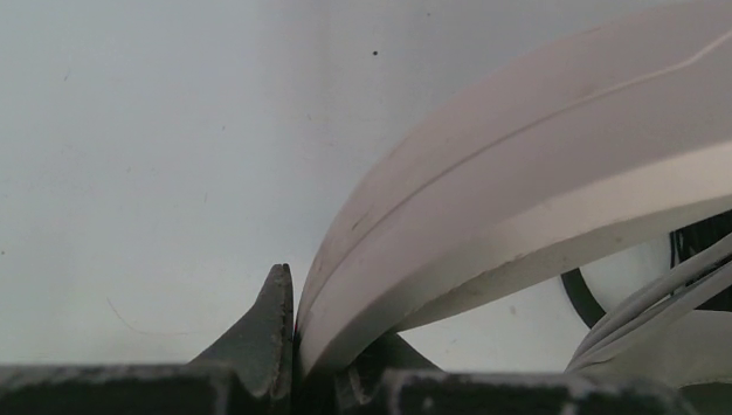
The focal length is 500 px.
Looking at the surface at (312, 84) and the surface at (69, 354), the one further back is the surface at (312, 84).
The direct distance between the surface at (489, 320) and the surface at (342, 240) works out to 342 millimeters.
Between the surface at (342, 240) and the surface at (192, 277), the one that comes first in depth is the surface at (342, 240).
